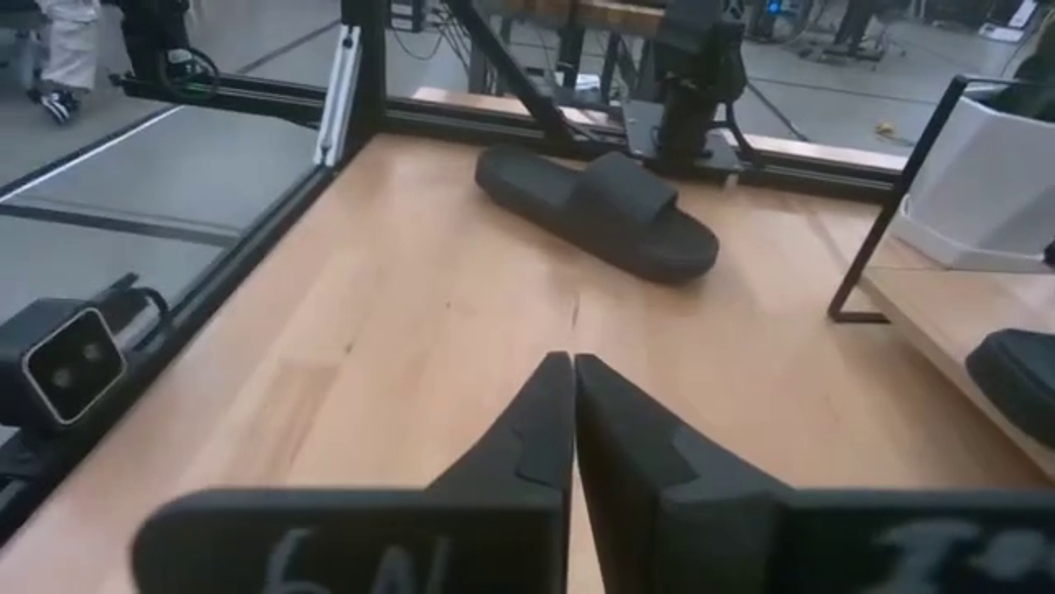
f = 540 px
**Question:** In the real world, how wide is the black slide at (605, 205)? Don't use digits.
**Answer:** Nine centimetres

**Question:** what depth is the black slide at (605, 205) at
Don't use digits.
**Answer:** Forty-three centimetres

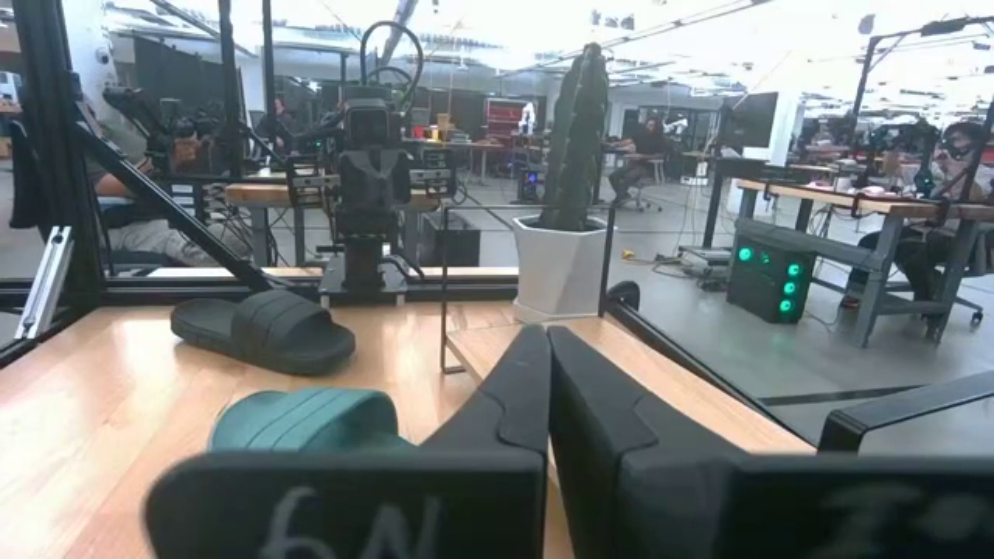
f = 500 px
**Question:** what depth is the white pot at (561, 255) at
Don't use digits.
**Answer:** Sixty-five centimetres

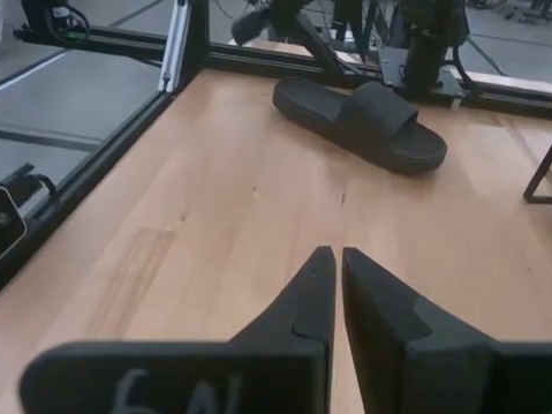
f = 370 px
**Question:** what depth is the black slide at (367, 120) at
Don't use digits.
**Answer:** Forty-two centimetres

